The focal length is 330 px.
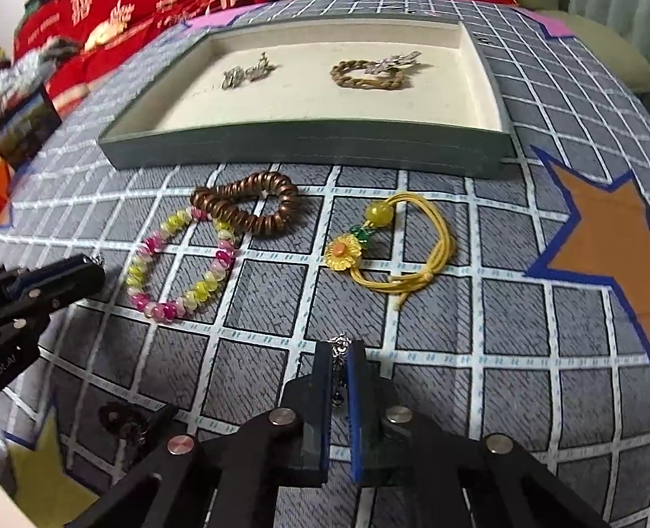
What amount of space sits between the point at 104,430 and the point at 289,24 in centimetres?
38.8

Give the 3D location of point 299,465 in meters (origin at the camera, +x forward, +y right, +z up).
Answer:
(0.066, -0.006, -0.047)

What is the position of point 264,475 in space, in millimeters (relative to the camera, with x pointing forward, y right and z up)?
(59, -13, -45)

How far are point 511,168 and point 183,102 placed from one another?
0.933ft

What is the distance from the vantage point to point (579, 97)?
0.220 meters

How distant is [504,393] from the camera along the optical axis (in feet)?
0.373

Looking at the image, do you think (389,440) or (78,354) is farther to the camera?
(78,354)

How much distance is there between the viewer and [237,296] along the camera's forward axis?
15.5cm

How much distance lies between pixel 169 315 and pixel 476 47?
299 millimetres

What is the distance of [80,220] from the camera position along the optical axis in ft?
0.689

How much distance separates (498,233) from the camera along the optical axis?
0.151m

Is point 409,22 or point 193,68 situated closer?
point 409,22

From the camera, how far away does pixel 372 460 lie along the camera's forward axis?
0.222ft

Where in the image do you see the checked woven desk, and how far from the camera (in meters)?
[532,386], 0.113 meters

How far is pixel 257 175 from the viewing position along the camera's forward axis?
0.573 feet

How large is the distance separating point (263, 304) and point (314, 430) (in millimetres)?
83

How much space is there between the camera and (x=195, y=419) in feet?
0.413

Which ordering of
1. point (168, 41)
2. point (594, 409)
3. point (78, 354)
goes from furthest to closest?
1. point (168, 41)
2. point (78, 354)
3. point (594, 409)
